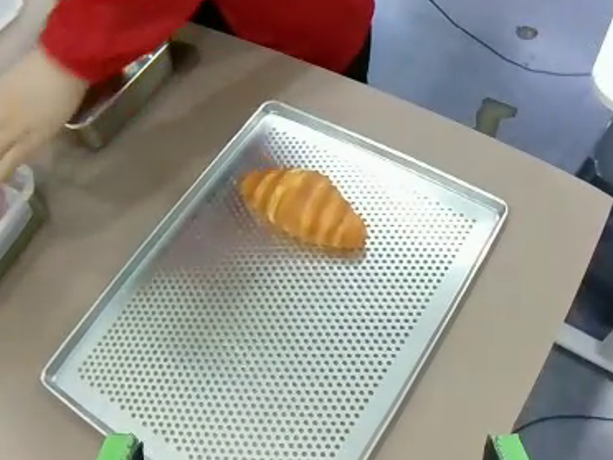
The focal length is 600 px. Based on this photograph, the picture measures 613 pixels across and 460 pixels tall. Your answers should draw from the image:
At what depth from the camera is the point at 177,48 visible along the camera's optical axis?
78.2 centimetres

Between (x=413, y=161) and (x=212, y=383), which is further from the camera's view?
(x=413, y=161)

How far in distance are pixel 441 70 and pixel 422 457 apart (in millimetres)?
1693

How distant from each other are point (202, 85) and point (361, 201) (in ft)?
0.885

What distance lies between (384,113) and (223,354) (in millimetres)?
334

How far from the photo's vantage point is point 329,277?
1.909ft

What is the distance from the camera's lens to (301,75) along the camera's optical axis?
732mm

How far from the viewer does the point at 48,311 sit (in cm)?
59.1

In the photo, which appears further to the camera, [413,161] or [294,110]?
[294,110]

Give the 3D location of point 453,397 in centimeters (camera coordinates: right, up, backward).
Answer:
(13.1, -14.8, -50.8)

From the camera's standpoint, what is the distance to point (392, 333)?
1.787 feet

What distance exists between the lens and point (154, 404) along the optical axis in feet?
1.733

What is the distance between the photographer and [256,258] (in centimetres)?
60.0

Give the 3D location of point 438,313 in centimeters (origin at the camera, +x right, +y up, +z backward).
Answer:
(12.4, -7.7, -54.9)

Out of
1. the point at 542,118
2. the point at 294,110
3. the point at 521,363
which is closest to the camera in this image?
the point at 521,363

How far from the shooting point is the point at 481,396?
1.660ft

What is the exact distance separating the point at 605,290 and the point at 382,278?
1.054 meters

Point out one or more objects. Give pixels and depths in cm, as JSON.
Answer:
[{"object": "steel container", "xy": [121, 93], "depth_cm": 67.2}, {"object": "perforated metal tray", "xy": [261, 383], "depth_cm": 53.1}, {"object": "golden croissant-shaped bread", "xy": [303, 207], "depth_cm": 57.7}]
